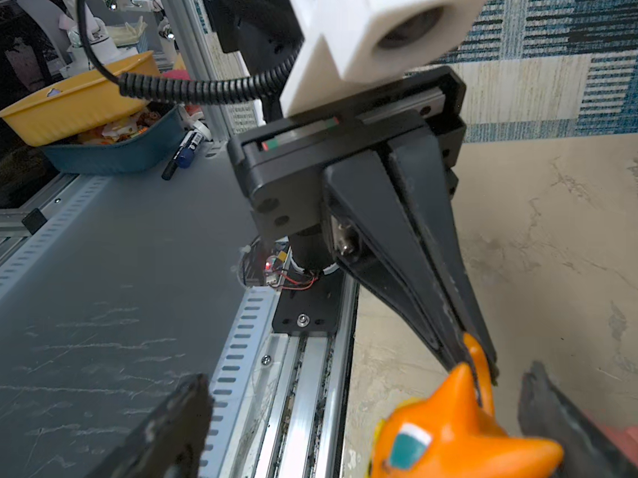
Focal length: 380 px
Q: Should the hand be moved left or right to match up with the orange-hooded yellow toy located at (452,473)?
A: right
Q: Along the viewing direction, how far away is the orange-hooded yellow toy located at (452,473) (inches)? A rough figure will do.
A: 3
